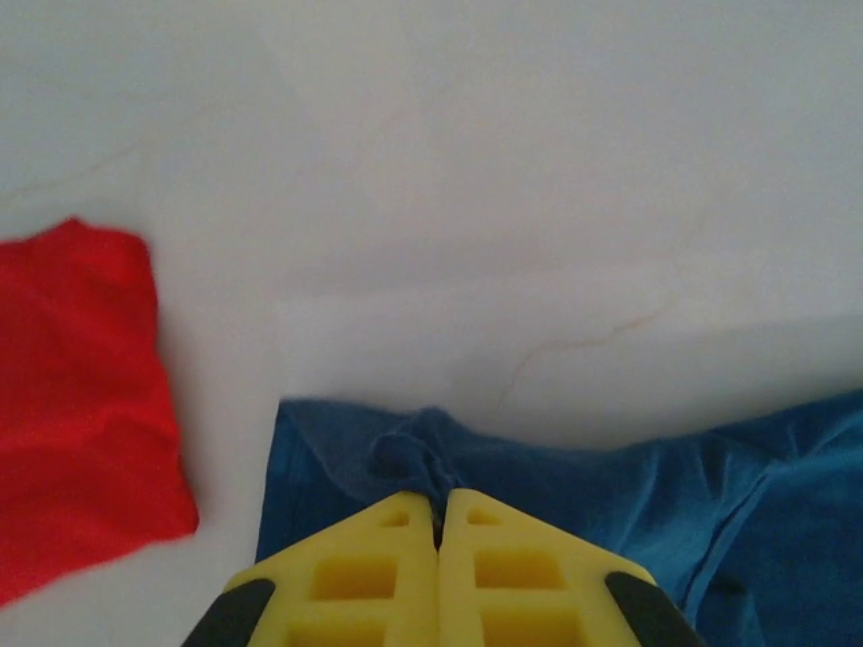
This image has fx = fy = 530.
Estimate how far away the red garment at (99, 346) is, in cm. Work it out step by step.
Actual size ≈ 16.4 cm
Edge pixels: (99, 227), (99, 564)
Apparent size = 564 − 227 = 337 px
Distance from the camera = focal length × actual size ÷ apparent size = 530 × 16.4 ÷ 337 = 25.8 cm
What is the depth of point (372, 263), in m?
0.273
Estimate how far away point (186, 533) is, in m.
0.252
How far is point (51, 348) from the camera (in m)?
0.249
